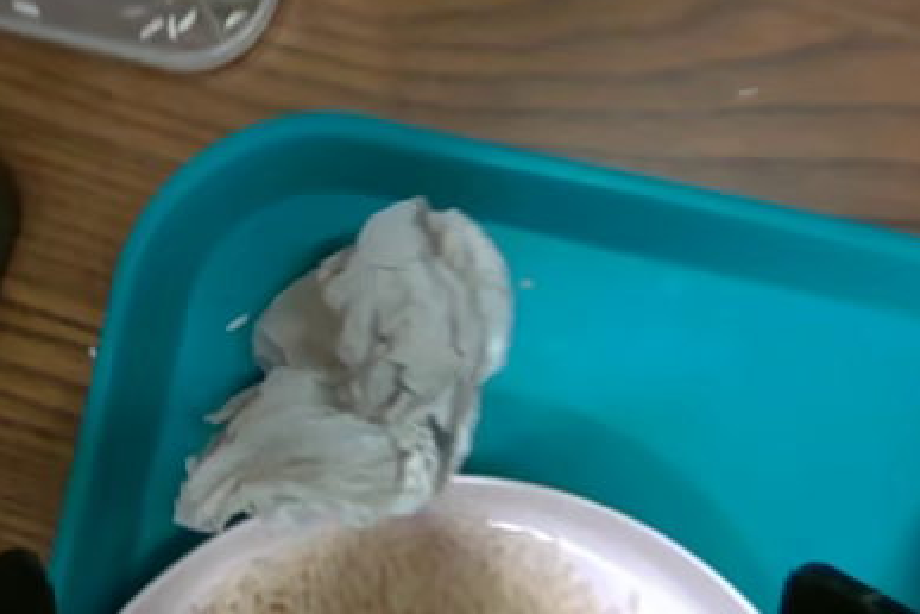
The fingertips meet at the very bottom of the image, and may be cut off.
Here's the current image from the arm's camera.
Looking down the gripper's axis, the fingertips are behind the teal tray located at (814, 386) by 90 millimeters.
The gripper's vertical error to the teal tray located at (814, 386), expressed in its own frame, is 24 millimeters down.
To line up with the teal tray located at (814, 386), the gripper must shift right.
